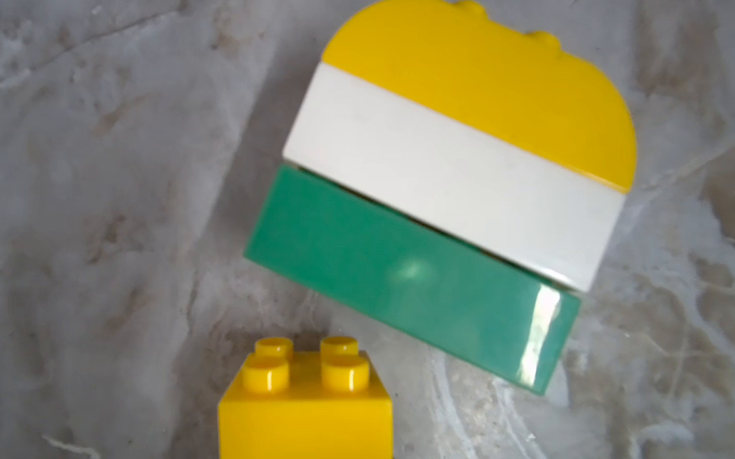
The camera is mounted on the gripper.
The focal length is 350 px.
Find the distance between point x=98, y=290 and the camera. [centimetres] around 9.0 cm
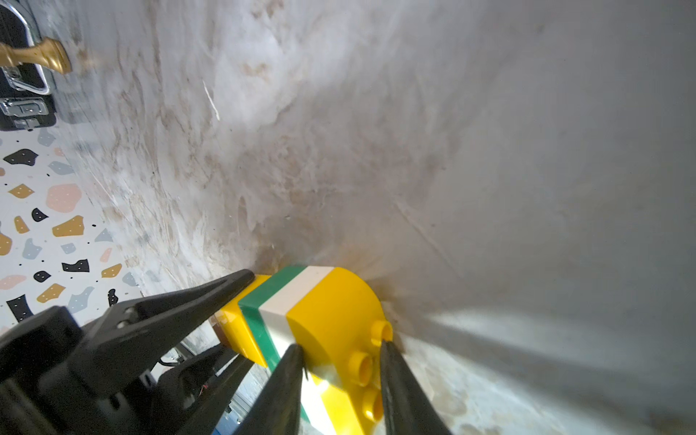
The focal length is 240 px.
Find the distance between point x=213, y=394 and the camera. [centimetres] around 12.5 cm
